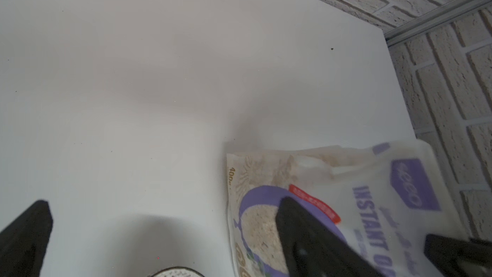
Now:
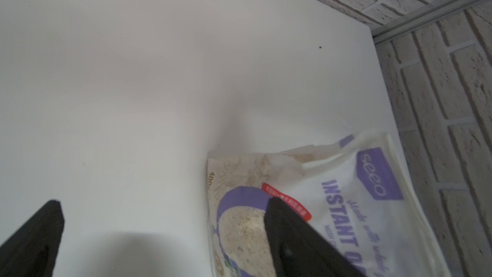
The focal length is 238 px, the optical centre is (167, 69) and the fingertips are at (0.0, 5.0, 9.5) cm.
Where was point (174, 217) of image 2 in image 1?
[194, 205]
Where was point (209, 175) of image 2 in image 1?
[229, 170]
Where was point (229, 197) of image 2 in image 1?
[253, 195]
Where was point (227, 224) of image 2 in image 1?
[250, 220]
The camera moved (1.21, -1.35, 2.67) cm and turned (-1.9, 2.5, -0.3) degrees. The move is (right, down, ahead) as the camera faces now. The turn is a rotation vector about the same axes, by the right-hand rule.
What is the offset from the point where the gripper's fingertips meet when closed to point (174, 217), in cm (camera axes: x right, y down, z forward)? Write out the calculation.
In image 1: (194, 205)
Lens distortion: small
Corrected for the turn = (194, 205) rotated by (1.9, -2.5, 0.3) degrees = (182, 194)
Shift in y = 194 − 217 = -23 px
Pixels from centre = 194 − 69 = 125 px
Depth = (focal length × move down − pixels from centre × move ahead) / shift = (238 × (-1.35) − 125 × 2.67) / (-23) = (-321.3 − 333.75) / (-23) = -655.05 / (-23) = 28.5 cm
Right of the camera ≈ 0.9 cm
Down from the camera ≈ 16.6 cm
From the fingertips = (right, down, depth) − fingertips = (0.9, 16.6, 28.5) − (0.0, 5.0, 9.5) = (0.9, 11.6, 19.0) cm
Between the fingers? no
